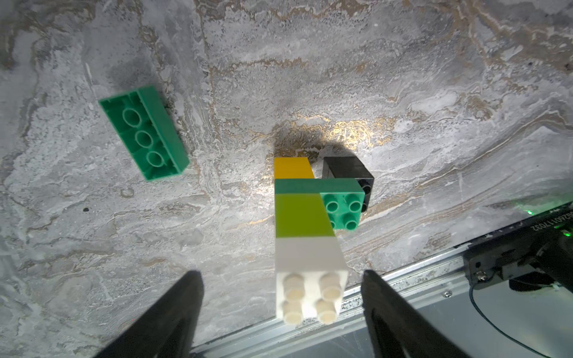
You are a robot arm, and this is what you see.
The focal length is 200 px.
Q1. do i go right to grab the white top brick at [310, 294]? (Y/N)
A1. Y.

